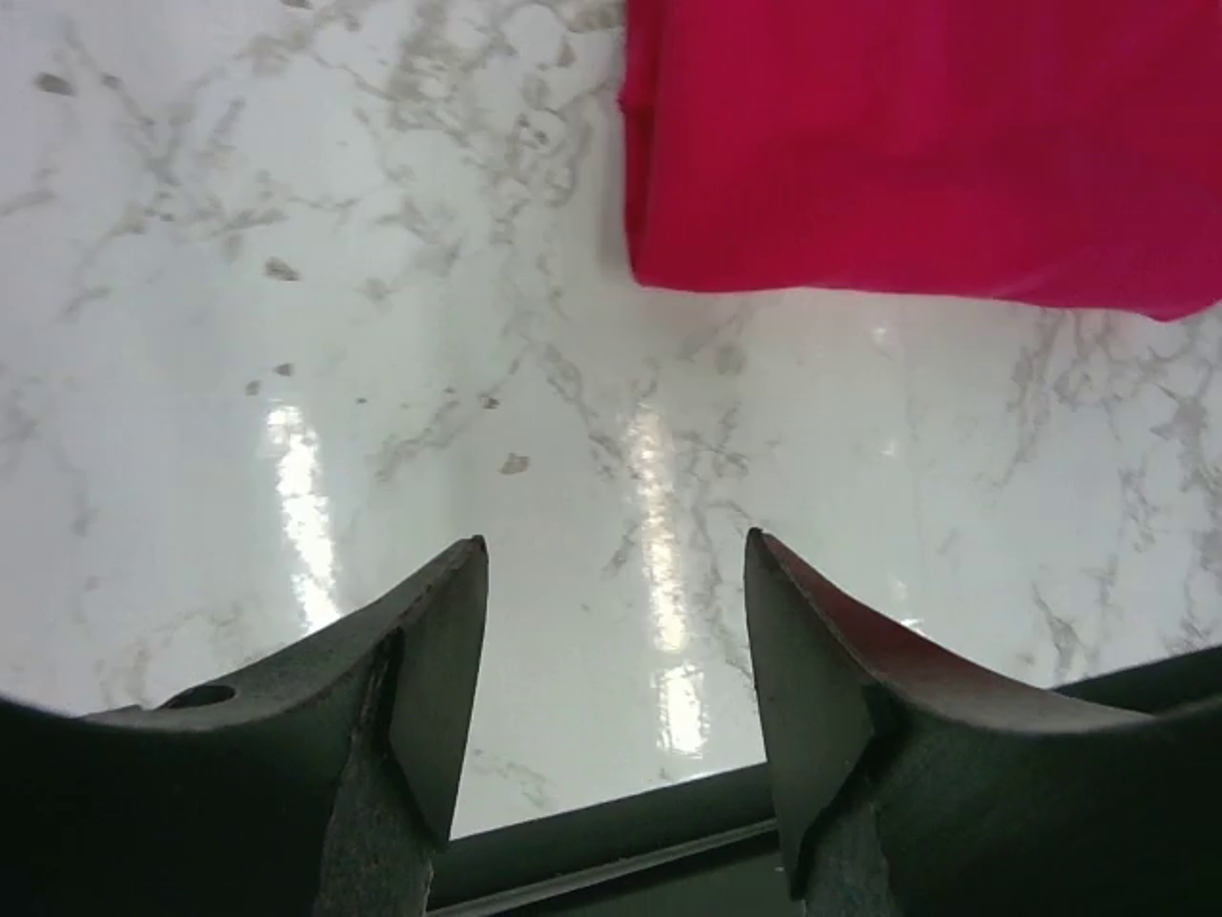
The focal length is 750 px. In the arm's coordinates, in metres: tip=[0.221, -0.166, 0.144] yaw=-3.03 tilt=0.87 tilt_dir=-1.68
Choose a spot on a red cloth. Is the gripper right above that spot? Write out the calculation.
Red cloth: pixel (965, 148)
Where the gripper would land: (524, 499)
Offset right in the image ≈ 0.157 m
Offset up in the image ≈ 0.130 m
Image right, in the arm's axes = (cos(yaw), sin(yaw)) = (cos(-3.03), sin(-3.03)) = (-0.994, -0.111)
Image up, in the arm's axes = (-sin(yaw), cos(yaw)) = (0.111, -0.994)
Move = offset right × image right + offset up × image up = 0.157 × (-0.994, -0.111) + 0.130 × (0.111, -0.994) = (-0.142, -0.147) m
Goal = tip + move = (0.221, -0.166) + (-0.142, -0.147) = (0.079, -0.313) m
Length of the move = √((-0.142)² + (-0.147)²) = 0.204 m
Lined up (within 0.02 m)? 0.204 ≥ 0.02, so no
